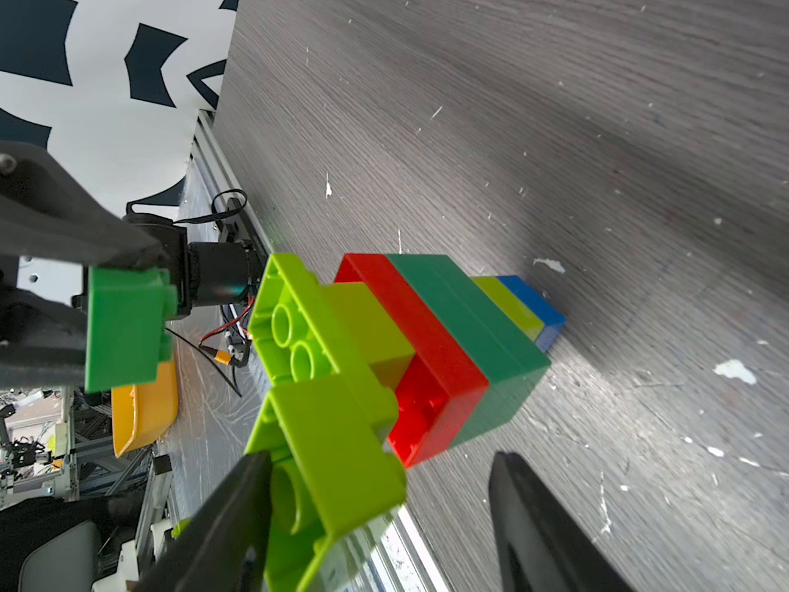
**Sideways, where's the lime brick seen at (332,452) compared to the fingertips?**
Best guess: 1.2 cm left.

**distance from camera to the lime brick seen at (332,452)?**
Estimated at 8.6 cm.

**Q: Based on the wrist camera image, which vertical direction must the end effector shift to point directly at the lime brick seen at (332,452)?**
Shift up.

